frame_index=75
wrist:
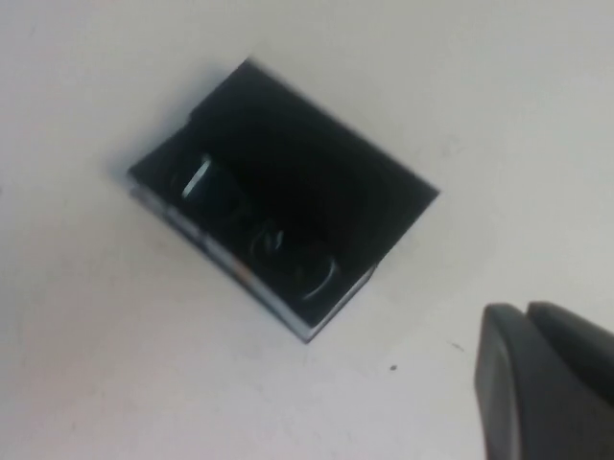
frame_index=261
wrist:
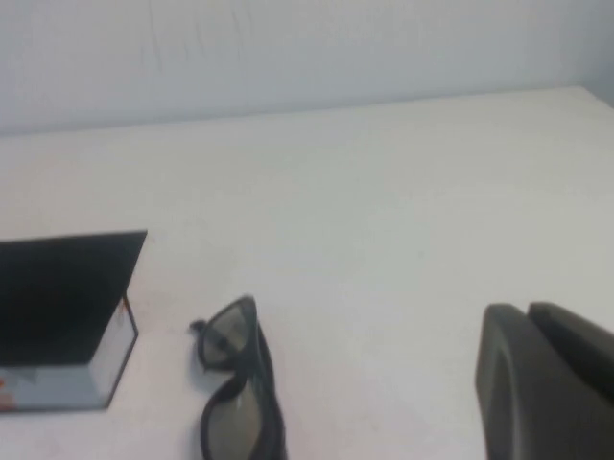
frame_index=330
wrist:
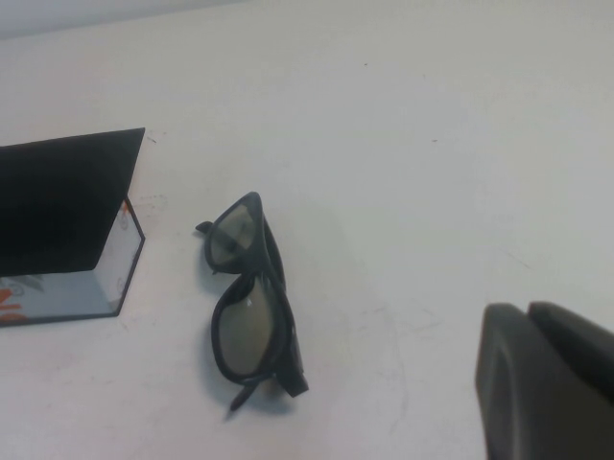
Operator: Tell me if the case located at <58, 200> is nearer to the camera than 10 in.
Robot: No.
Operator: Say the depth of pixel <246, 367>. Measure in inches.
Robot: Depth: 11.3 in.
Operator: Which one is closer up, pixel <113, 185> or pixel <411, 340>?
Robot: Pixel <411, 340> is closer to the camera.
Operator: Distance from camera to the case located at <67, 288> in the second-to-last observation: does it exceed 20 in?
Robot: No.
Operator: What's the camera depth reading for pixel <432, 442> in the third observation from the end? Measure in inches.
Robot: Approximately 14.5 in.
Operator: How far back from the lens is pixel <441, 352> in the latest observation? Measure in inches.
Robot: Somewhere near 11.5 in.
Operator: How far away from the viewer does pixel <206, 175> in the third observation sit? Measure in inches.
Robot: Approximately 17.5 in.
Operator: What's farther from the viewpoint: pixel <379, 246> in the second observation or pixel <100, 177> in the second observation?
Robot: Pixel <100, 177> in the second observation is the more distant one.
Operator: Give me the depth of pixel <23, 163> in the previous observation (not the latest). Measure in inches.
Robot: It's roughly 27.2 in from the lens.
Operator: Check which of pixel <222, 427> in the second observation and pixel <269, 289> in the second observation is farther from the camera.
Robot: It's pixel <269, 289> in the second observation.
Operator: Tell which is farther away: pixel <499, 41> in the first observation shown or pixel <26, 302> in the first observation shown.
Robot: Pixel <499, 41> in the first observation shown, I'd say.
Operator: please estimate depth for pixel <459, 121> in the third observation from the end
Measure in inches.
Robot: 18.3 in.
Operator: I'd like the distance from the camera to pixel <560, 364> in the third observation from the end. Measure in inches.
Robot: 3.6 in or so.
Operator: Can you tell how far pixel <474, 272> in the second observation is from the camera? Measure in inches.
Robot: Looks like 17.0 in.
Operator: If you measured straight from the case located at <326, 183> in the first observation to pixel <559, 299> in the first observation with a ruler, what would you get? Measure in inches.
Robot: Straight line: 7.2 in.
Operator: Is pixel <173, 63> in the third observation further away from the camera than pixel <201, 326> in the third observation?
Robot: Yes.
